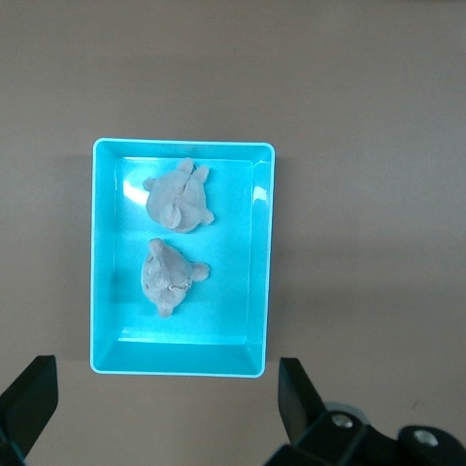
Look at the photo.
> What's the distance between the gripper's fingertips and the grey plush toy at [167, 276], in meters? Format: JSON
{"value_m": 0.364}
